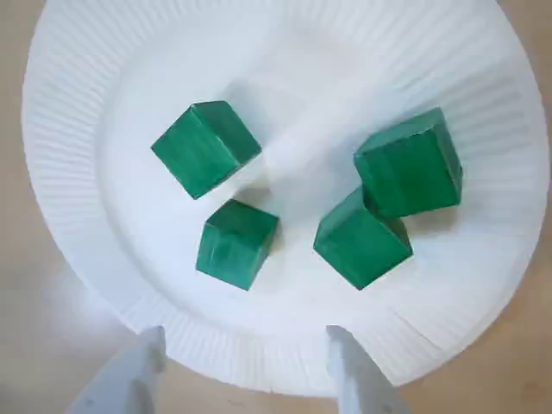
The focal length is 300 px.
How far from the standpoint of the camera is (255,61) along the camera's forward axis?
109 millimetres

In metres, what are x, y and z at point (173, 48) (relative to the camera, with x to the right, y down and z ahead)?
(-0.029, -0.067, 0.113)

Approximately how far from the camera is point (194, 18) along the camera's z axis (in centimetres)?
10.7

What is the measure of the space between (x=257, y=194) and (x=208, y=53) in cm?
5.6

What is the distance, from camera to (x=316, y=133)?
114 mm

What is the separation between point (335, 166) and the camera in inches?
4.58

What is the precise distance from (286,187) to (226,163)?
0.034m

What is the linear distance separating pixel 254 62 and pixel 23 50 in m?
0.121

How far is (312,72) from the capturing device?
0.348 ft

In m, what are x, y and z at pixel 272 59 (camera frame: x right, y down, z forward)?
(0.007, -0.060, 0.107)

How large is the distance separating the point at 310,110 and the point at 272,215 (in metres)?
0.045

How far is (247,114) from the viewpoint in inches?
4.58

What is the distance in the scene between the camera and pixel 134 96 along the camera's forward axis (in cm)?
12.5

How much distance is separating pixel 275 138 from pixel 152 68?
5.6 cm

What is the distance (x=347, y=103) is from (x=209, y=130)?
0.051 meters

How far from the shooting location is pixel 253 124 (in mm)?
117

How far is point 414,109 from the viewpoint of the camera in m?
0.101

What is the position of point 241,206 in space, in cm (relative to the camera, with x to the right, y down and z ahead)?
(-0.4, -0.9, 12.8)
